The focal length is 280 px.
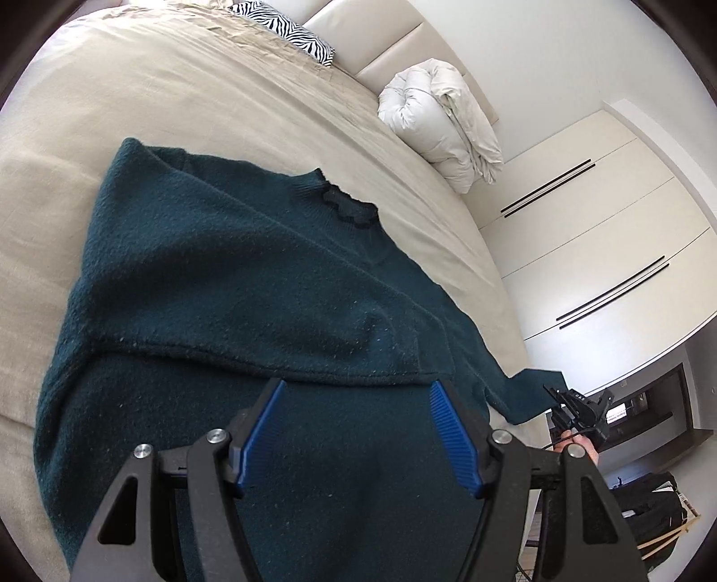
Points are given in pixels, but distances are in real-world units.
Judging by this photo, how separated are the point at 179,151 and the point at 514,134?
8.098 feet

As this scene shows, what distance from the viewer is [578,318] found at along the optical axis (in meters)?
1.339

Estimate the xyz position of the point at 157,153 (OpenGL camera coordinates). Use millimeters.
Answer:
(-146, 113, -133)

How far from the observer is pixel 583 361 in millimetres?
1258

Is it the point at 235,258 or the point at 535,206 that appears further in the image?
the point at 535,206

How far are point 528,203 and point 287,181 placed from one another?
7.154 ft

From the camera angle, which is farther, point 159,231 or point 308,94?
point 308,94

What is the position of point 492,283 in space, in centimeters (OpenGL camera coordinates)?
(47.5, 9.6, -89.9)

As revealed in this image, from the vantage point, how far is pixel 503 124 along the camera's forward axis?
1589 millimetres

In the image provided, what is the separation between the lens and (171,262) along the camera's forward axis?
0.409 ft

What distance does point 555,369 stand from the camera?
1.391 m

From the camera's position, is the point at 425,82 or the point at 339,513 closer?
the point at 339,513

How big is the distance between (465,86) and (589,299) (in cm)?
143.8

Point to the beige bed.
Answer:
(135, 89)

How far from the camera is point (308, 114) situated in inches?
15.49

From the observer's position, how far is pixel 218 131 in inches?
7.96

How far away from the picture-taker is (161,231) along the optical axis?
123 millimetres

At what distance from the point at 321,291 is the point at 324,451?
0.115 meters
